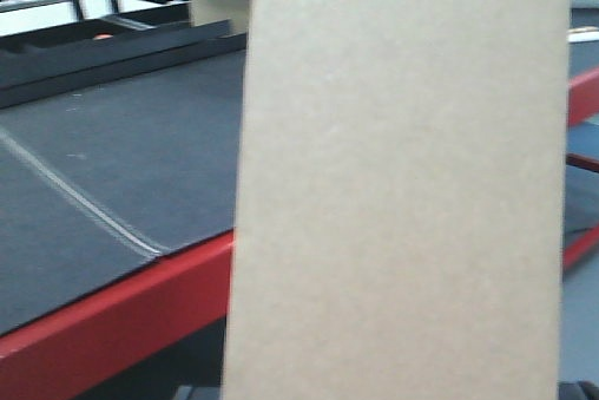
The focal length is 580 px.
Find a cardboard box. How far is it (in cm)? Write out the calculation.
Position in the image: (401, 237)
Edges: (232, 277), (560, 289)
Apparent size = sqrt((560 - 232)**2 + (289 - 277)**2) = 328 px
True size ~ 4.8 cm
Depth = focal length * true size / apparent size = 580 * 4.8 / 328 = 8.5 cm
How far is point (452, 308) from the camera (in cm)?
8.4
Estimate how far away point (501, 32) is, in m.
0.09
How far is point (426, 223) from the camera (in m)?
0.09
